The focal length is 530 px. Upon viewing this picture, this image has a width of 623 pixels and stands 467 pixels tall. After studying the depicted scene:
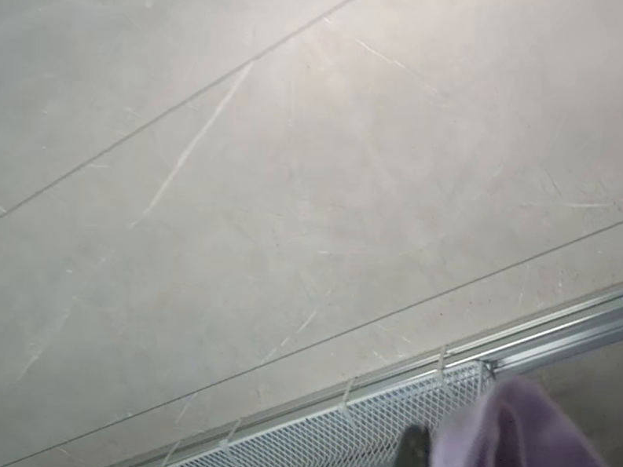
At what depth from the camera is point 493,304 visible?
46.8 cm

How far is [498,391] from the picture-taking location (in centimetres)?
10.5

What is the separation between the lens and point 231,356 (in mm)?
608

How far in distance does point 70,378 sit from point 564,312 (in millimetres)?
559

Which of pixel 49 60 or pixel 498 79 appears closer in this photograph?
pixel 498 79

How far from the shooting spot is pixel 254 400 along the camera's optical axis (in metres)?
0.623

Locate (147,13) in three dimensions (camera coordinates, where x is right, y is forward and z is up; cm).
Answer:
(-13.6, 47.9, 17.9)

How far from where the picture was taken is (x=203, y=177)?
20.70 inches

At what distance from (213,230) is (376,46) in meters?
0.236

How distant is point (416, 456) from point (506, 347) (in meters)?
0.411

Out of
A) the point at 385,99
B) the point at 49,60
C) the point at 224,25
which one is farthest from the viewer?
the point at 49,60

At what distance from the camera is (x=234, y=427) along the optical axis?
634mm

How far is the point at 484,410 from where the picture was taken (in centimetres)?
9.8

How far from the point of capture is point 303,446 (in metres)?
0.577

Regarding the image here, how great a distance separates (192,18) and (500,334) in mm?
372

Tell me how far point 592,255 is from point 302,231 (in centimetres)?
26.0

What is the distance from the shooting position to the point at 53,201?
0.608 metres

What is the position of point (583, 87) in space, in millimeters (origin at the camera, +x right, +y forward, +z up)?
(205, 359, 102)

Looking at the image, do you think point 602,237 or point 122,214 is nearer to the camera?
point 602,237

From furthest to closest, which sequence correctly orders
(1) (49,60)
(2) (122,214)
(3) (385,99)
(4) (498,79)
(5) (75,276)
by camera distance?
1. (5) (75,276)
2. (2) (122,214)
3. (1) (49,60)
4. (3) (385,99)
5. (4) (498,79)

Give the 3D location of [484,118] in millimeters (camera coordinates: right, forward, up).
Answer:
(137, 399, 86)

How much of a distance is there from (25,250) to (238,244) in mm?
249
